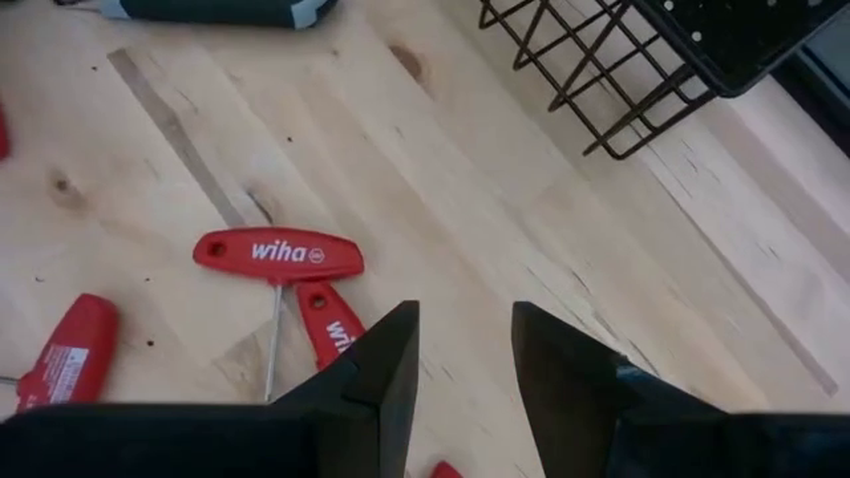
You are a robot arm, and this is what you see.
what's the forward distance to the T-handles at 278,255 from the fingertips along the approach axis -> 0.087 meters in the pointing direction.
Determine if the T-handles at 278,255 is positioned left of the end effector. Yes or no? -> Yes.
